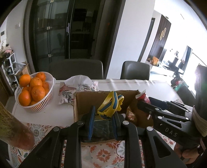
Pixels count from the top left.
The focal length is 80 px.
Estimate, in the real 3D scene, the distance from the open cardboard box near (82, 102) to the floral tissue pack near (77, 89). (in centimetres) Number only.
11.4

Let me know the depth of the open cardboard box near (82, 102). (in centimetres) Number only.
26.3

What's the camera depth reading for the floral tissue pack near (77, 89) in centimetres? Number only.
35.7

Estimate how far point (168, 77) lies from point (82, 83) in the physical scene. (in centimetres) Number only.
402.2

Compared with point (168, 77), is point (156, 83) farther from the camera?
No

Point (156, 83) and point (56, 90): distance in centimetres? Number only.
84.3

